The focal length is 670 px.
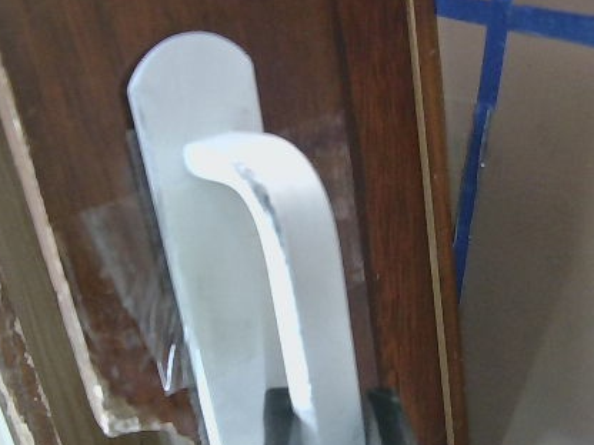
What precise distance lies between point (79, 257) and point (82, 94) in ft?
0.10

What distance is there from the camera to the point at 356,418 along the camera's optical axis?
0.443ft

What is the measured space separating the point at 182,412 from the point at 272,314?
3.2 cm

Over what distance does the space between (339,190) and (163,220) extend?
10.9 cm

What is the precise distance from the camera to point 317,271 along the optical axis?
0.12 m

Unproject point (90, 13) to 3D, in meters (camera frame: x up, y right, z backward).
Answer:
(0.039, -0.039, -0.127)

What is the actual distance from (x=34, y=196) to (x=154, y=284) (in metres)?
0.03

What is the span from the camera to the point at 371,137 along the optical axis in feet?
0.92

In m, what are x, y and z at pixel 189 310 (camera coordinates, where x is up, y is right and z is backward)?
(-0.019, -0.024, -0.145)

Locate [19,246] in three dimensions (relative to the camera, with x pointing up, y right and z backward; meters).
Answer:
(-0.007, -0.083, -0.199)

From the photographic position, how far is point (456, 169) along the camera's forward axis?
30.4 centimetres

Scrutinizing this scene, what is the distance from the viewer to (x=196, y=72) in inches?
5.43

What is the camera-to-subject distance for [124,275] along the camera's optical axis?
0.458 ft

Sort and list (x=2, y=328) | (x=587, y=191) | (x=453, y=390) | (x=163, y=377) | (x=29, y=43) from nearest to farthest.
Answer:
(x=29, y=43), (x=163, y=377), (x=2, y=328), (x=587, y=191), (x=453, y=390)

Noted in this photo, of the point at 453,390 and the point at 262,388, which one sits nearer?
the point at 262,388

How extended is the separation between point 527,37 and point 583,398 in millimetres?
154

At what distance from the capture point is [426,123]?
0.969 feet

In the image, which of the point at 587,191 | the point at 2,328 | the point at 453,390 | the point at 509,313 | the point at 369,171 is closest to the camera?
the point at 2,328

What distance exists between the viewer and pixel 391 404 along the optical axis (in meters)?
0.14

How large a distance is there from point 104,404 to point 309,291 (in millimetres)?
54

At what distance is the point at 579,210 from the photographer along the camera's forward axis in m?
0.26

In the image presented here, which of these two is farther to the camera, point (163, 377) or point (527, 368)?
point (527, 368)
